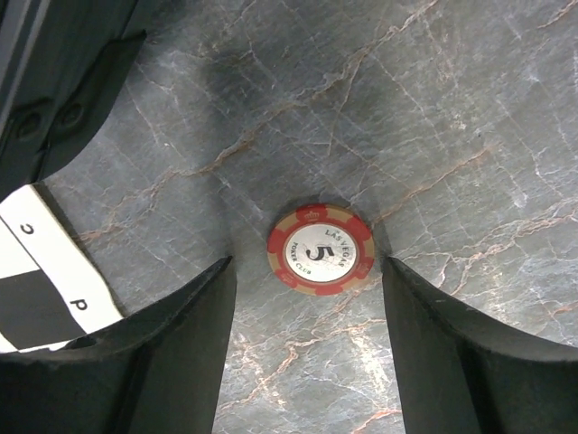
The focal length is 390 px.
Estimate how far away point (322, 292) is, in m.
0.15
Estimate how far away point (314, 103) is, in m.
0.12
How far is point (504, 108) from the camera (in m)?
0.12
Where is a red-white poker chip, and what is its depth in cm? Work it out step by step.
Position in the image: (320, 240)
Edge pixels: (267, 250), (374, 250)
Apparent span = 374 - 267 = 107 px
Physical span ~ 3.9 cm
Distance from the camera = focal length * physical span / apparent span = 390 * 3.9 / 107 = 14.2 cm
